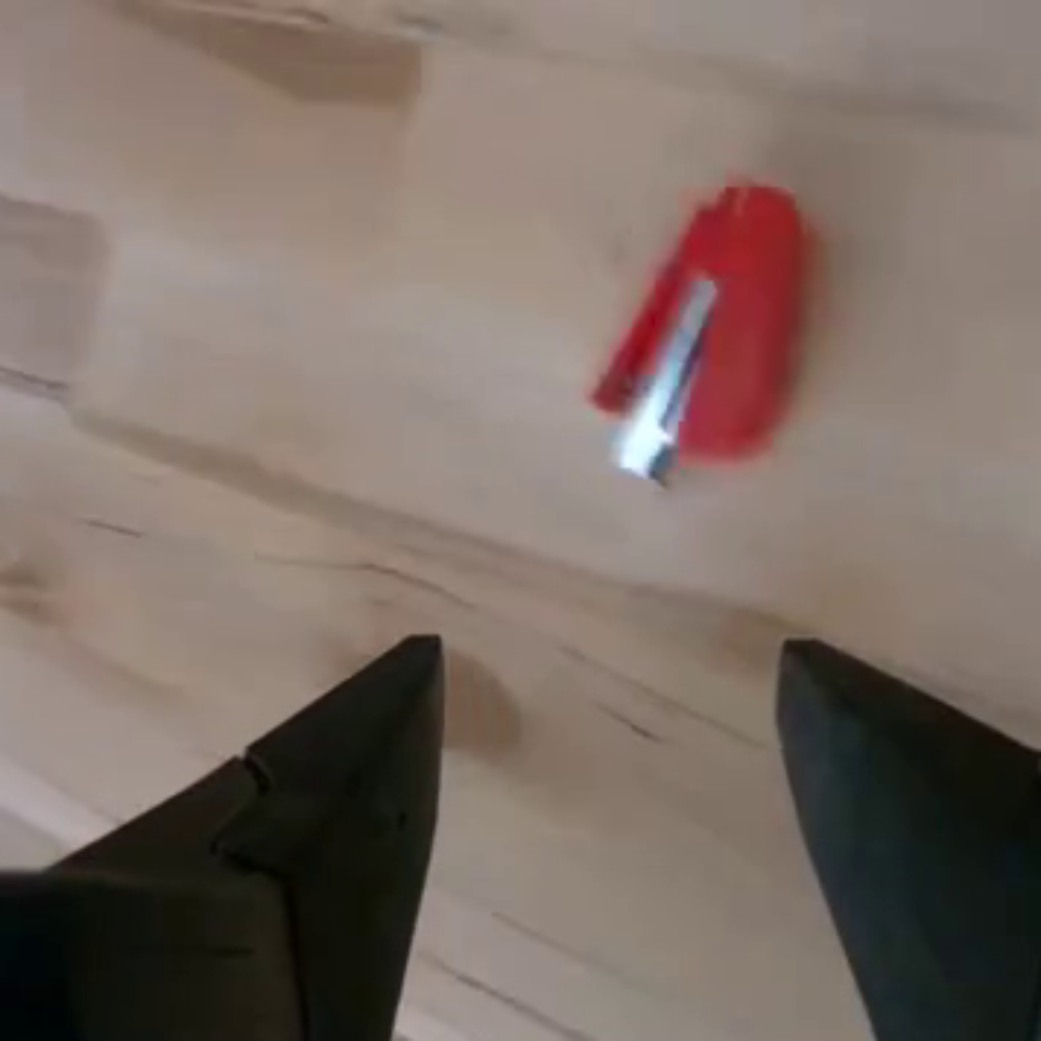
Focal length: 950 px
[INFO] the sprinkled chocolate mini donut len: not in frame
